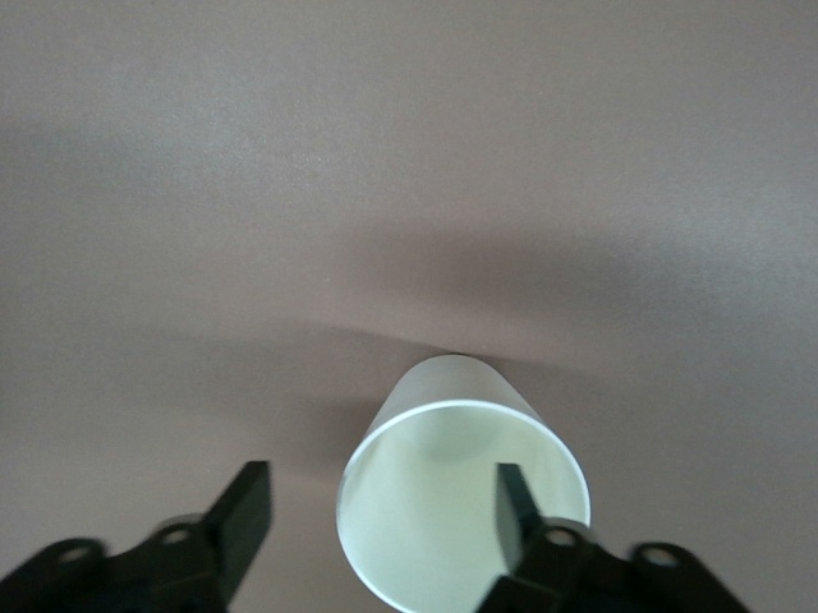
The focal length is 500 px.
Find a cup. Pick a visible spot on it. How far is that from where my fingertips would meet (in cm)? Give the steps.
Where the fingertips would meet: at (381, 499), depth ≈ 16.4 cm
Cup: at (416, 494), depth ≈ 20.5 cm
Forward = object depth − fingertip depth = 20.5 − 16.4 = 4.1 cm
Right of the fingertips ≈ 1.2 cm
Down from the fingertips ≈ 1.4 cm
Distance = √(forward² + right² + down²) = √(4.1² + 1.2² + 1.4²) = 4.5 cm
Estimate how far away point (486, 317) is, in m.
0.222
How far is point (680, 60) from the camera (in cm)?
19.9
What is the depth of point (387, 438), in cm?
22.4
